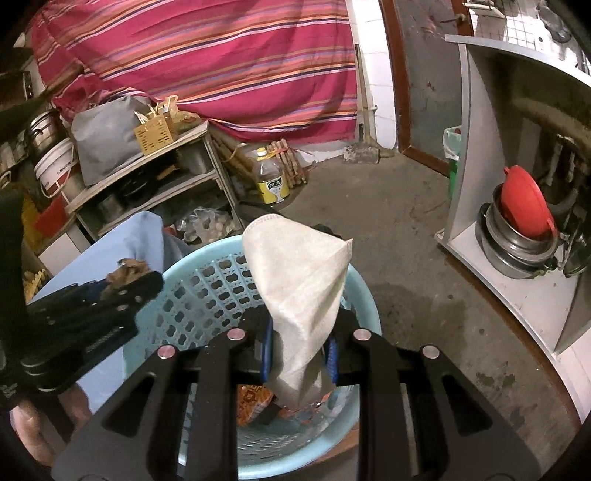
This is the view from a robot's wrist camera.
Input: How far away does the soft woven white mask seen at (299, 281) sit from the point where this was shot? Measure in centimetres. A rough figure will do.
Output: 9
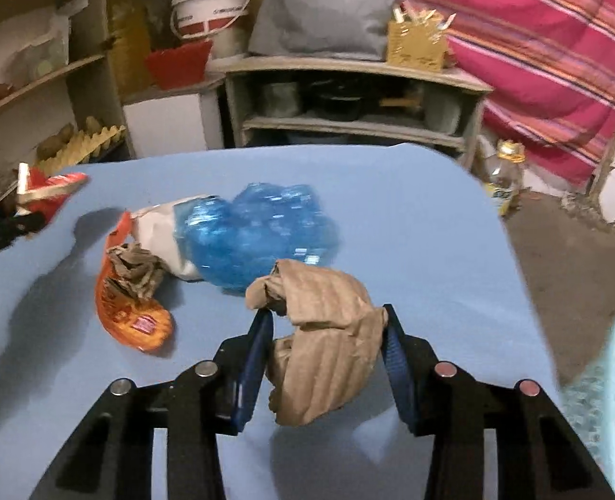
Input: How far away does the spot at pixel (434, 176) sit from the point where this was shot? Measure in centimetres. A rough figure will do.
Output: 32
